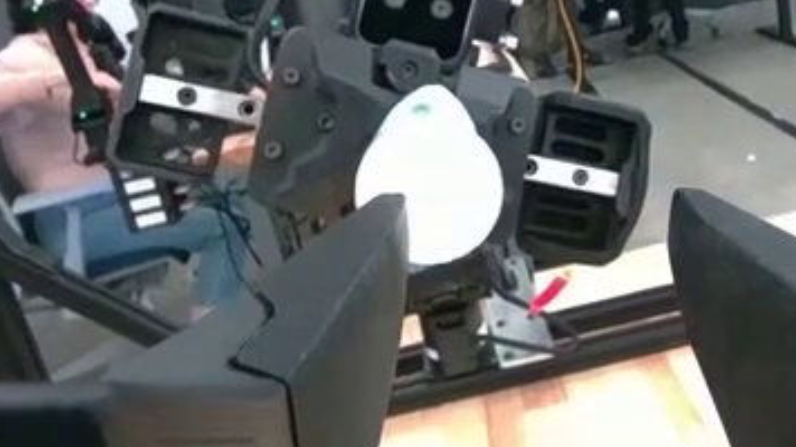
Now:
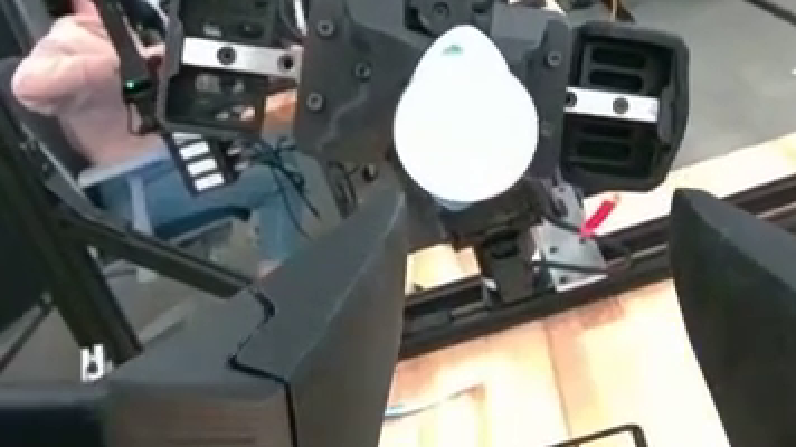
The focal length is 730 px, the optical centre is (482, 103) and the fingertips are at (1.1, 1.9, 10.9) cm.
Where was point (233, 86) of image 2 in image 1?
[189, 124]
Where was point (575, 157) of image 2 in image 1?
[532, 226]
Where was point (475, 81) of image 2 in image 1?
[441, 139]
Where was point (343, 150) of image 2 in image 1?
[296, 200]
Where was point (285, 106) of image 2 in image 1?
[240, 148]
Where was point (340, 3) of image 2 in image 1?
[309, 52]
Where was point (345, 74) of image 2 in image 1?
[307, 124]
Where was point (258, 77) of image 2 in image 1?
[217, 121]
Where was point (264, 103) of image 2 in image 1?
[220, 145]
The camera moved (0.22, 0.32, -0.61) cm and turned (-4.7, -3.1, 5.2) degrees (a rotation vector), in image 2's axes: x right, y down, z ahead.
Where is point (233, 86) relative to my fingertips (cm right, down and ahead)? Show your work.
In image 1: (189, 124)
Lens distortion: small
With the camera's turn undone = (189, 124) rotated by (4.7, 3.1, -5.2) degrees = (234, 89)
Disparity in y = 89 − 86 = 3 px, too small to triangulate
Estimated depth ≈ 26.0 cm
Right of the camera = (x − centre x) × depth ÷ focal length = (233 − 482) × 26.0 ÷ 730 = -8.9 cm
Down from the camera = (y − centre y) × depth ÷ focal length = (86 − 103) × 26.0 ÷ 730 = -0.6 cm
From the fingertips = (right, down, depth) − fingertips = (-8.9, -0.6, 26.0) − (1.1, 1.9, 10.9) = (-10.0, -2.5, 15.1) cm
If I closed now, would that point be between the fingertips? no
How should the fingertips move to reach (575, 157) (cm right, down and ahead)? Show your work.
In image 1: (532, 226)
Lens distortion: small
With the camera's turn undone = (532, 226) rotated by (4.7, 3.1, -5.2) degrees = (579, 159)
Disparity in x = 579 − 575 = 4 px, too small to triangulate
Estimated depth ≈ 27.8 cm
Right of the camera = (x − centre x) × depth ÷ focal length = (575 − 482) × 27.8 ÷ 730 = 3.5 cm
Down from the camera = (y − centre y) × depth ÷ focal length = (157 − 103) × 27.8 ÷ 730 = 2.1 cm
From the fingertips = (right, down, depth) − fingertips = (3.5, 2.1, 27.8) − (1.1, 1.9, 10.9) = (2.4, 0.2, 16.9) cm
If I closed now, would that point be between the fingertips? no
